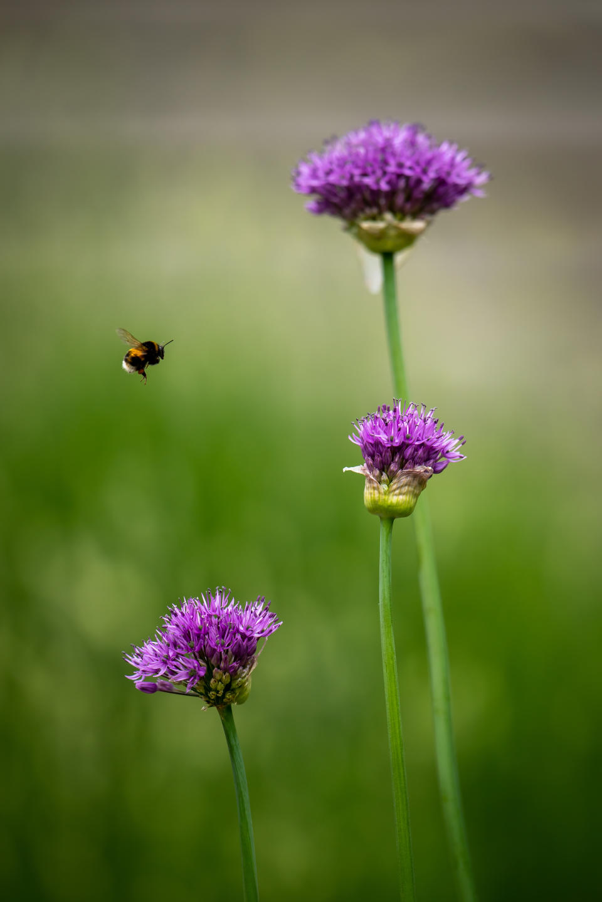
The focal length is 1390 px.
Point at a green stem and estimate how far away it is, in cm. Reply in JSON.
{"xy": [394, 326], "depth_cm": 47.3}
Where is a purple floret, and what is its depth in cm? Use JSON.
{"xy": [386, 174], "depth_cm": 47.6}
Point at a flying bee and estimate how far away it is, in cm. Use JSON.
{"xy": [141, 353], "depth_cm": 53.1}
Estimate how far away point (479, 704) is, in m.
0.705
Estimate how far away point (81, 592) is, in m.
0.688
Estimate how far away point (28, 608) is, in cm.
69.6
